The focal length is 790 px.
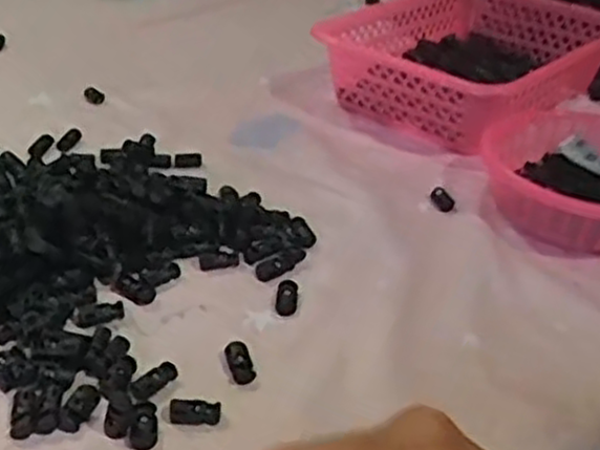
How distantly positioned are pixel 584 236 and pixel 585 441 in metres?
0.172

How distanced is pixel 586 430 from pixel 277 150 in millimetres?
361

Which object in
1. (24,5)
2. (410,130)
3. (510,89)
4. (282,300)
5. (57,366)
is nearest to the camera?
(57,366)

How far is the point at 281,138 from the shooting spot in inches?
27.75

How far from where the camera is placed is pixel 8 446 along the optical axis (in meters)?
0.396

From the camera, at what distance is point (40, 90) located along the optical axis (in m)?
0.766

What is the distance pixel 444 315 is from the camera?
0.510 metres

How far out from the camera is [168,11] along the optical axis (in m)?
1.018

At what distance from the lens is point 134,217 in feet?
1.763

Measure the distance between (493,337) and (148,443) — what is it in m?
0.226

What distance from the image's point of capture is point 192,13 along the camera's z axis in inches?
40.74

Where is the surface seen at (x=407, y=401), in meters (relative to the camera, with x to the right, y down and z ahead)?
(0.062, 0.102, 0.449)

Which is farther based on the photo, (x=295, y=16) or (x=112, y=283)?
(x=295, y=16)

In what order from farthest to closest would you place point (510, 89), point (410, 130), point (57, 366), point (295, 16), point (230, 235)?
point (295, 16)
point (410, 130)
point (510, 89)
point (230, 235)
point (57, 366)

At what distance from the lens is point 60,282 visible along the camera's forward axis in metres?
0.494

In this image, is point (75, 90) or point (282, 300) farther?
point (75, 90)

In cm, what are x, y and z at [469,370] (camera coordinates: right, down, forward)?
(10.2, 8.8, 47.0)

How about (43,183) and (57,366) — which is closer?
(57,366)

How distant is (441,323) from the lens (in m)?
0.503

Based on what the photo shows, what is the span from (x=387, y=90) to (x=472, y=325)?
0.276 m

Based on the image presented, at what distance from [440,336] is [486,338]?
1.14 inches

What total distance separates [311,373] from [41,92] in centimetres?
44.8

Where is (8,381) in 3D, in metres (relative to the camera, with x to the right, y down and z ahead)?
(-0.159, 0.086, 0.428)
